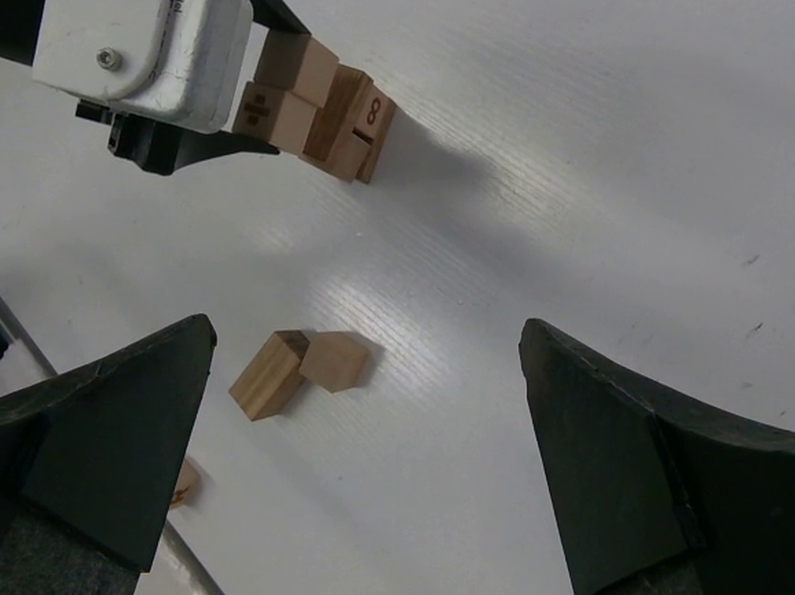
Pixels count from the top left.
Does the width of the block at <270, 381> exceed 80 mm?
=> no
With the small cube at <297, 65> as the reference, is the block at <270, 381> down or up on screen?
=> down
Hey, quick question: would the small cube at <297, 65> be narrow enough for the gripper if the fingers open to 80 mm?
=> yes
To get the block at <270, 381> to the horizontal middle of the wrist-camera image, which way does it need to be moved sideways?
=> right
